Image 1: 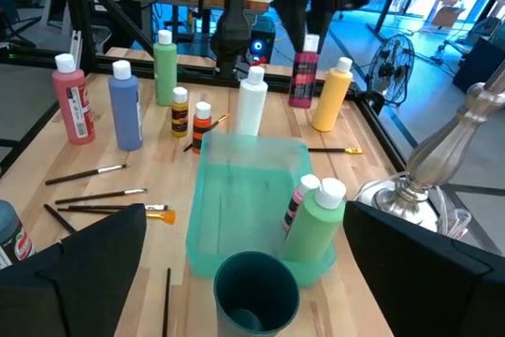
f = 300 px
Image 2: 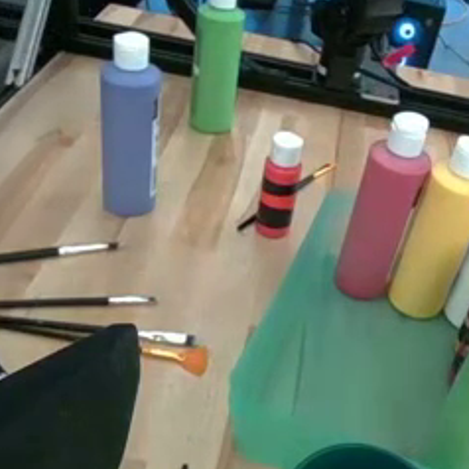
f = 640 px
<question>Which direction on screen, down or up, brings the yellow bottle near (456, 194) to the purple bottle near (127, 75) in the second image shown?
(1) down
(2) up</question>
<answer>2</answer>
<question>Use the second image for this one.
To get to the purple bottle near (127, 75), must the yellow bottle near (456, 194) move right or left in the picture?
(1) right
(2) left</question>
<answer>2</answer>
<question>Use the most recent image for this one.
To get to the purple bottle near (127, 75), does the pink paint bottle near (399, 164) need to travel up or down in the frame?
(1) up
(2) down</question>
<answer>1</answer>
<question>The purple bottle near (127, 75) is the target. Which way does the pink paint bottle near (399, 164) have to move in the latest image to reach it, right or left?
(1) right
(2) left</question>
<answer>2</answer>
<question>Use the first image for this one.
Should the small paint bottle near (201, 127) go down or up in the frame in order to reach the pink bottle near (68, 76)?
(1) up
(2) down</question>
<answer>1</answer>
